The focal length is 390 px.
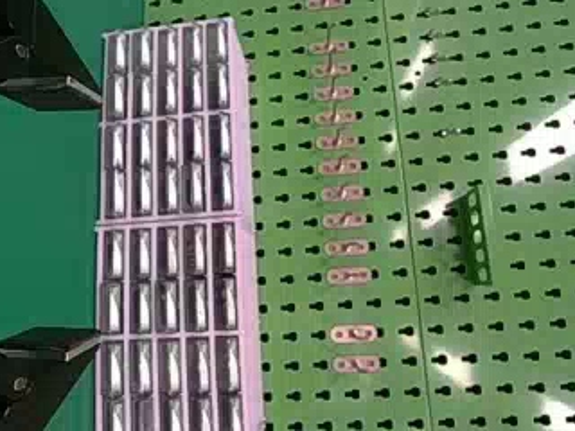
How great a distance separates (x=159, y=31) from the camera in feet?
2.068

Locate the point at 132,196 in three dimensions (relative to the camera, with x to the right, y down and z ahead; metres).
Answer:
(-0.236, -0.029, 0.582)

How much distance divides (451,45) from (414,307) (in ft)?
1.641

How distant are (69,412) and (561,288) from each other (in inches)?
30.39

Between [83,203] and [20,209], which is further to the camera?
[83,203]

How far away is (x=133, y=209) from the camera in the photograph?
1.903 feet

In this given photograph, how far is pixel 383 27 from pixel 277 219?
43.3 cm

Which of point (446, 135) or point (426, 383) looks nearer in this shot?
point (426, 383)

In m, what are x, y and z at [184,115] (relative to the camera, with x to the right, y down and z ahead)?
(-0.161, -0.156, 0.601)

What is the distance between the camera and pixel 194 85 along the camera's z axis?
605 mm

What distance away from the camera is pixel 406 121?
73.1cm

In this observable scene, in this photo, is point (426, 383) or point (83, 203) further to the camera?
point (426, 383)

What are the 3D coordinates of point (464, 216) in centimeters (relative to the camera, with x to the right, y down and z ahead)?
(30.7, 0.2, 68.2)

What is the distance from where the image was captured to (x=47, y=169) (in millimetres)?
477

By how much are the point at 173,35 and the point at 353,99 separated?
34.1 centimetres

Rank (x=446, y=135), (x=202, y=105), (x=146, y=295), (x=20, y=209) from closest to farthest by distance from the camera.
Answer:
(x=20, y=209) → (x=146, y=295) → (x=202, y=105) → (x=446, y=135)

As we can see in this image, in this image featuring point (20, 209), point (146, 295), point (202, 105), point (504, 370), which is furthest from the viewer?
point (504, 370)

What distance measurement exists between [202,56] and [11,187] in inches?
13.41

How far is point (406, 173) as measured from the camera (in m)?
0.714

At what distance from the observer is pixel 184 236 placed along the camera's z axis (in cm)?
56.7

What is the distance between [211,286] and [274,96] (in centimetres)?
40.4

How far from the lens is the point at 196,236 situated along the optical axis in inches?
22.17

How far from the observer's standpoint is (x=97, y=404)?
1.736ft
